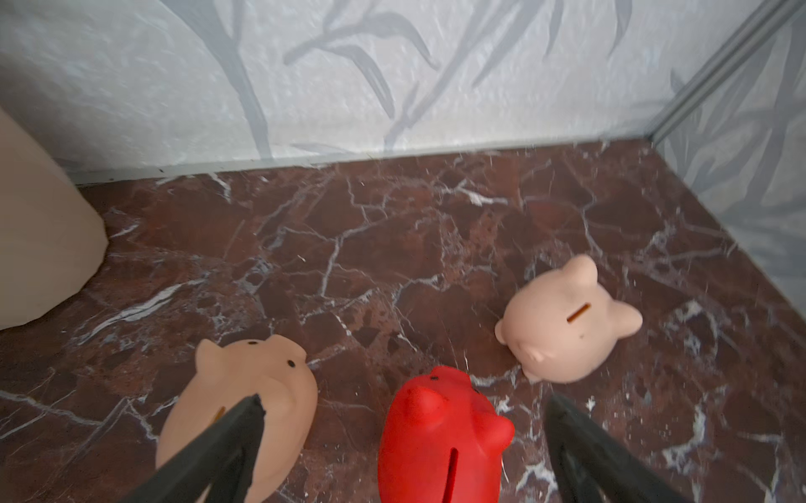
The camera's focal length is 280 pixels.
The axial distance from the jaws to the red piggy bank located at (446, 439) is 0.06 m.
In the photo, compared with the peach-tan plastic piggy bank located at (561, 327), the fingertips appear lower.
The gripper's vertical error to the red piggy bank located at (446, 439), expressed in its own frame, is 0.12 m down.
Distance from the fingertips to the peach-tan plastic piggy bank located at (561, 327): 0.23 m.
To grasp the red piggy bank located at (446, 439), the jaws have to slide right.
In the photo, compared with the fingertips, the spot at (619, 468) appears lower.
